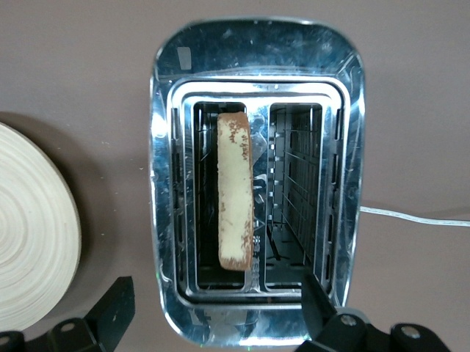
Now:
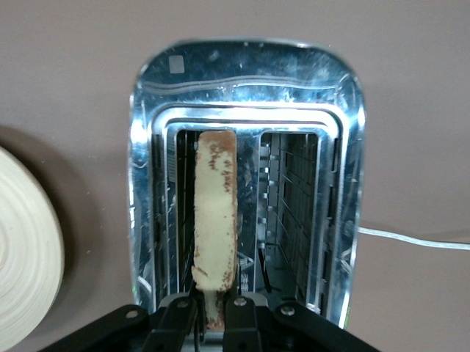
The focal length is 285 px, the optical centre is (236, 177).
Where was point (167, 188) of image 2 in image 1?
[185, 157]
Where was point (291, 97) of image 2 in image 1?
[297, 70]
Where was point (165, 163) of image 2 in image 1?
[183, 135]
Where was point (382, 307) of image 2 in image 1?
[385, 283]
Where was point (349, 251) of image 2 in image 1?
[353, 212]
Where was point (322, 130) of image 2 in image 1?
[325, 101]
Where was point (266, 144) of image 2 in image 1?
[272, 123]
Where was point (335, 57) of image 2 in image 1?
[338, 33]
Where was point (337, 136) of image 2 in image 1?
[340, 106]
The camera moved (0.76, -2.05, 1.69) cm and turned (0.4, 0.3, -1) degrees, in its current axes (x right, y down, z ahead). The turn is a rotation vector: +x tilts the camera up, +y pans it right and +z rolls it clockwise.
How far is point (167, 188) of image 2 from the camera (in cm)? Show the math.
In image 1: (185, 157)
Lens distortion: small
Corrected for the turn = (185, 157) rotated by (-0.4, -0.3, 1) degrees = (184, 158)
Parallax in y = 158 - 188 = -30 px
Pixels from centre = 158 - 177 = -19 px
Depth = (focal length * move down - pixels from centre * move ahead) / parallax = (285 * (-2.05) - (-19) * 1.69) / (-30) = (-584.25 - (-32.11)) / (-30) = -552.14 / (-30) = 18.4 cm
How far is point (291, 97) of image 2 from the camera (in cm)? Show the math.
In image 1: (297, 70)
Lens distortion: small
Corrected for the turn = (297, 70) rotated by (-0.4, -0.3, 1) degrees = (297, 73)
Parallax in y = 73 - 97 = -24 px
Pixels from centre = 73 - 177 = -104 px
Depth = (focal length * move down - pixels from centre * move ahead) / parallax = (285 * (-2.05) - (-104) * 1.69) / (-24) = (-584.25 - (-175.76)) / (-24) = -408.49 / (-24) = 17.0 cm
